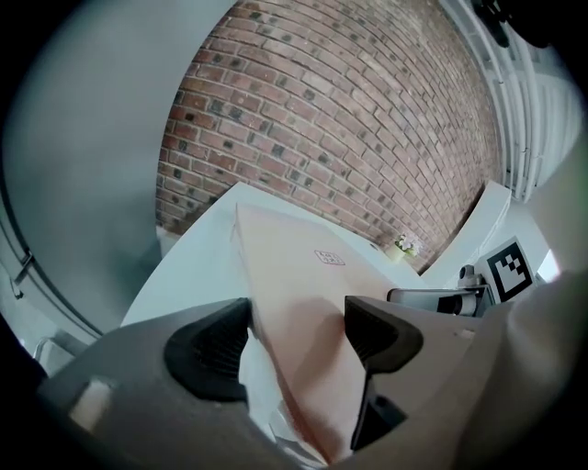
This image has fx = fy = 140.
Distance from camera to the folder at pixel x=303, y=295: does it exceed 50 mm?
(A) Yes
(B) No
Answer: (A) Yes
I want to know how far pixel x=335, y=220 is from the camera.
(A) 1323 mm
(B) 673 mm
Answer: (B) 673 mm
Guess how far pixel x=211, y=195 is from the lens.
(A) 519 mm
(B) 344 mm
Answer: (A) 519 mm
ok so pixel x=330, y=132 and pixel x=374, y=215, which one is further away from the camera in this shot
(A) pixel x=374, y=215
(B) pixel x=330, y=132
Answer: (A) pixel x=374, y=215
